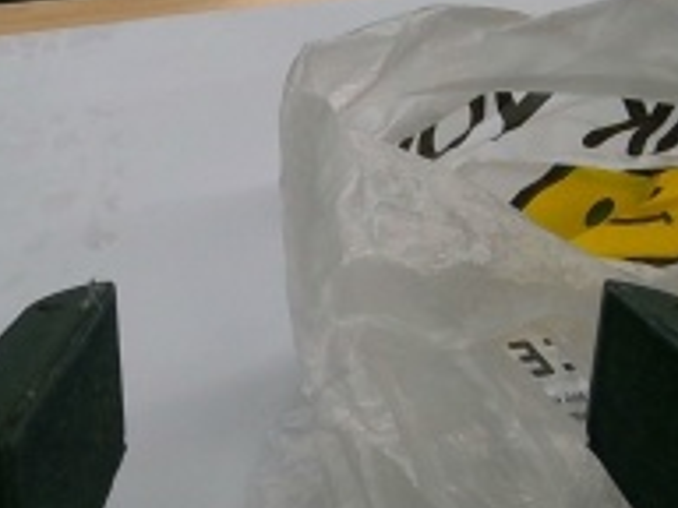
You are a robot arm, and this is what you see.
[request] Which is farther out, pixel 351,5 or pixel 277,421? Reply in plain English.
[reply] Depth comparison of pixel 351,5 and pixel 277,421: the farther is pixel 351,5.
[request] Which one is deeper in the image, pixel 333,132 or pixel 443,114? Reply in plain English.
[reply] Checking pixel 443,114 against pixel 333,132, the farther from the camera turns out to be pixel 443,114.
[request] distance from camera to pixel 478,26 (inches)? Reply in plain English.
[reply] Looking through the camera, pixel 478,26 is about 8.1 in away.
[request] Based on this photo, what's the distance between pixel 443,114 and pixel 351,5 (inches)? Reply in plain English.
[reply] Pixel 351,5 lies at a distance from pixel 443,114 of about 11.0 in.
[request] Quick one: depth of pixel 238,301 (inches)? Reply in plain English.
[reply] Pixel 238,301 sits 10.6 in from the camera.
